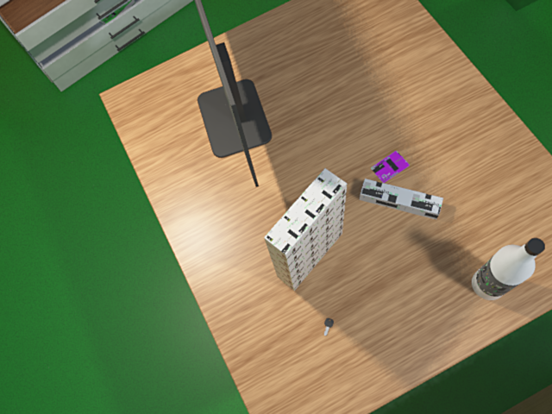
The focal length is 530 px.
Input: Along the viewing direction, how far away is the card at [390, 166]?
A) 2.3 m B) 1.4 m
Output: B
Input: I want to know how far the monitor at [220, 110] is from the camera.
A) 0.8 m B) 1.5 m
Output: B
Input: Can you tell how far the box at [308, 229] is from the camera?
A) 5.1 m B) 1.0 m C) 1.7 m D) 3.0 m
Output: B
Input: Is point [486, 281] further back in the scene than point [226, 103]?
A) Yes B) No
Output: B
